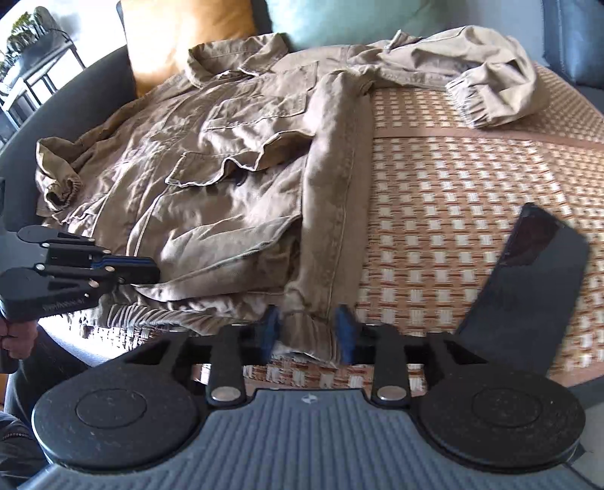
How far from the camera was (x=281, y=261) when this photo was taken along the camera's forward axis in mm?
168

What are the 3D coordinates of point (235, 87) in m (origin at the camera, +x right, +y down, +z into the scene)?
(-0.115, -0.254, 0.391)

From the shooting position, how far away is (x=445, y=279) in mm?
165

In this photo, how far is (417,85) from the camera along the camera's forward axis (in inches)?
11.28

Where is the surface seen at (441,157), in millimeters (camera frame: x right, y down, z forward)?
(117, -79, 221)

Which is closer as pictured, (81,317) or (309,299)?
(309,299)

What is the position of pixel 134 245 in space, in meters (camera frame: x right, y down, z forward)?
(-0.150, -0.001, 0.214)

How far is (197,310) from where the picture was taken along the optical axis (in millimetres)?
175

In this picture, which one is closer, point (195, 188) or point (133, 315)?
point (133, 315)

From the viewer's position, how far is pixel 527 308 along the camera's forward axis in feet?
0.434

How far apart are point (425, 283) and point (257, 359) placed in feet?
0.402

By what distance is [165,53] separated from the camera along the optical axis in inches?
19.25

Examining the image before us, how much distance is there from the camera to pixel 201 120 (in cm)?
35.0

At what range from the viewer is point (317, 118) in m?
0.242

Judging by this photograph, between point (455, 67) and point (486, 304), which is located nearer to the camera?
point (486, 304)

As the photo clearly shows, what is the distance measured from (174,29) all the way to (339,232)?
64.2 centimetres

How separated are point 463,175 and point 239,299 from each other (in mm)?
198

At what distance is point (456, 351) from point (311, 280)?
94mm

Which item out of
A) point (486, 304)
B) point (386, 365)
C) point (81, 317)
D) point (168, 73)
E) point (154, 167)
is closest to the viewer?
point (386, 365)

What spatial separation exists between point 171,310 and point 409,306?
0.518ft

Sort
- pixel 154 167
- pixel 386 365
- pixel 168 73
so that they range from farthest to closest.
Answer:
pixel 168 73 → pixel 154 167 → pixel 386 365

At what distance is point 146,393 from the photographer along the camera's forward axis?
4.9cm

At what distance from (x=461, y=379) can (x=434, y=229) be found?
0.148 meters
